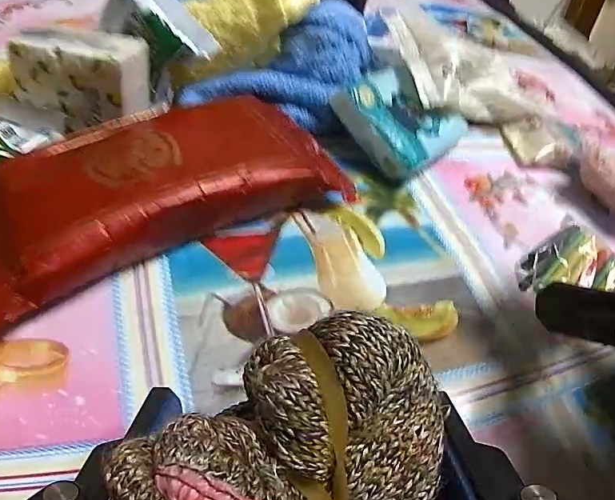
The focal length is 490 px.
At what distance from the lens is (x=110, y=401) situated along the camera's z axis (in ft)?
0.463

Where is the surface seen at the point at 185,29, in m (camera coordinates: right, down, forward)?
(-0.056, -0.105, 0.211)

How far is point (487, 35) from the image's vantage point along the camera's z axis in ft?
1.536

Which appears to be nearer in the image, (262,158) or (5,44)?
(262,158)

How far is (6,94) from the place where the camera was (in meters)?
0.215

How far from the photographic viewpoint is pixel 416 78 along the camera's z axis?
0.251 m

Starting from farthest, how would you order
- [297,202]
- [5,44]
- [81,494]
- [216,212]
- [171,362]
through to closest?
[5,44] > [297,202] > [216,212] > [171,362] > [81,494]

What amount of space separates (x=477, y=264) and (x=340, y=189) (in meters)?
0.072

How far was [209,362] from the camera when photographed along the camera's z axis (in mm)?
158

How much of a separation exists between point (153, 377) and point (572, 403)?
0.524 feet

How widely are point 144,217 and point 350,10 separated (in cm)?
19.2

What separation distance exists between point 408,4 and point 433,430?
0.502 metres

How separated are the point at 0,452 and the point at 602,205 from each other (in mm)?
342

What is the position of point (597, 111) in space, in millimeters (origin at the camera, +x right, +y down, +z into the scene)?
(274, -135, 398)

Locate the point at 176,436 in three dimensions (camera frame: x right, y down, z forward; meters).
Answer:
(-0.023, 0.033, 0.081)

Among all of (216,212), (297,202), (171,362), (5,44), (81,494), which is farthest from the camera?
(5,44)

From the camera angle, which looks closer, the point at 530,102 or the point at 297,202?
the point at 297,202

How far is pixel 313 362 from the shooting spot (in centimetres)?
9.1

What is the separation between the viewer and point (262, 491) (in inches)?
3.07

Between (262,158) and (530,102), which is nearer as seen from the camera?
(262,158)

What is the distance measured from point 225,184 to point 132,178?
0.118 feet

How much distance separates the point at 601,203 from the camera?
0.928 feet

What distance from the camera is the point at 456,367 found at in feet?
0.575
